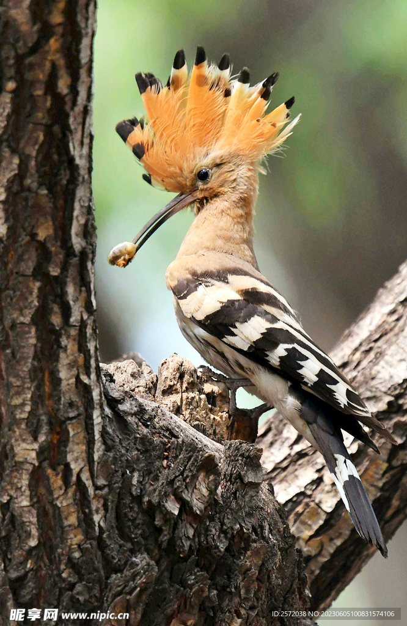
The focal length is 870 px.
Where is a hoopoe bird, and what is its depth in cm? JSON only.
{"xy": [225, 268], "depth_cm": 50.6}
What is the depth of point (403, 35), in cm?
63.3
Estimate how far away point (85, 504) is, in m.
0.348
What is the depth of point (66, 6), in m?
0.297
